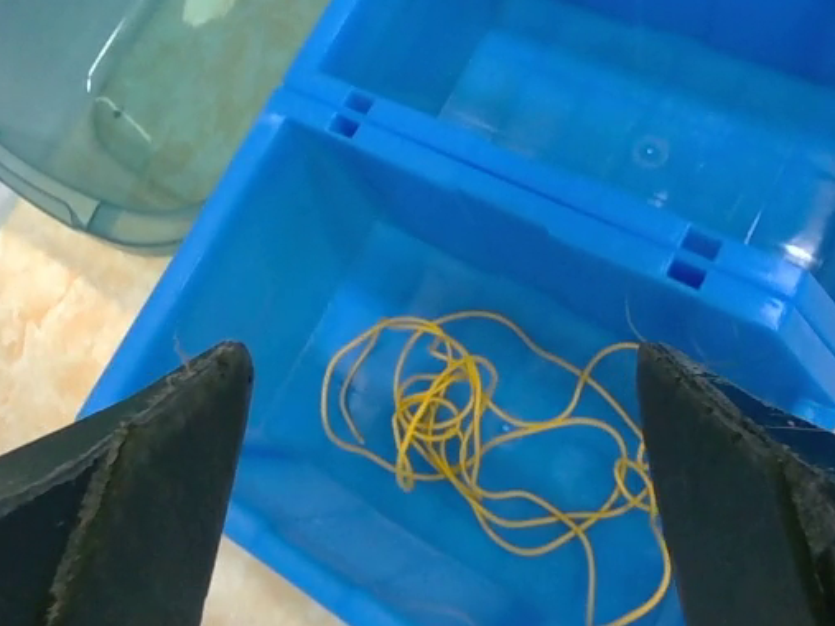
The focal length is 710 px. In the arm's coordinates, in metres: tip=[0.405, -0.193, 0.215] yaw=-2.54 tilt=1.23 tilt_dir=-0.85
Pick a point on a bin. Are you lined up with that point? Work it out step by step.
Bin: at (781, 312)
Going straight down, the gripper lands at: (573, 449)
Offset right in the image ~ 0.079 m
Offset up in the image ~ 0.028 m
Image right, in the arm's axes = (cos(yaw), sin(yaw)) = (cos(-2.54), sin(-2.54)) = (-0.824, -0.566)
Image up, in the arm's axes = (-sin(yaw), cos(yaw)) = (0.566, -0.824)
Move = offset right * image right + offset up * image up = 0.079 * (-0.824, -0.566) + 0.028 * (0.566, -0.824) = (-0.049, -0.068) m
Goal = tip + move = (0.405, -0.193) + (-0.049, -0.068) = (0.356, -0.261) m
Length of the move = sqrt((-0.049)**2 + (-0.068)**2) = 0.084 m
Lined up (within 0.02 m)? 0.084 >= 0.02, so no
